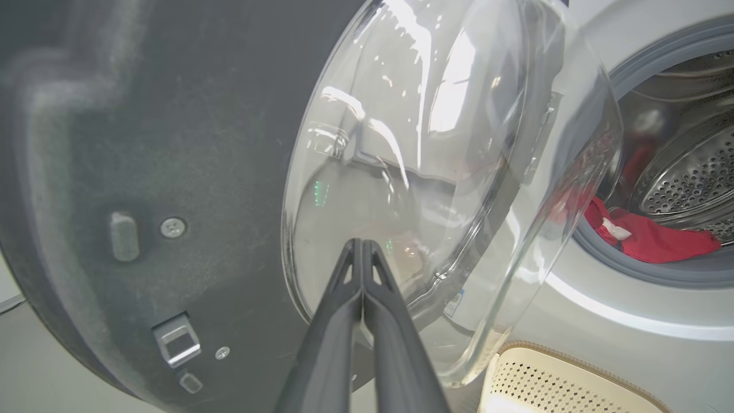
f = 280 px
How far from the spot at (572, 346) is the spot at (654, 67) in metres? A rough figure will do. Format: JSON
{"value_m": 0.44}
How far from the spot at (652, 147) is the spot at (641, 276) in metres? A rough figure will do. Format: JSON
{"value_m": 0.35}
How far from the spot at (617, 256) is the spot at (607, 247) in metres? A rough figure will do. Format: JSON
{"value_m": 0.02}
Say which is nearer to the lens: the spot at (572, 346) or the spot at (641, 276). Format: JSON
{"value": "spot at (641, 276)"}
quick q: the spot at (617, 256) under 0.9 meters from the cam? Format: JSON
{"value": true}
What's the distance to the spot at (607, 247) from the camera position in metres? A rough figure will do. Format: JSON
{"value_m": 0.40}
what depth is the spot at (652, 147) at
Report lengths in metres. A rough figure will do. Format: JSON
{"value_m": 0.55}
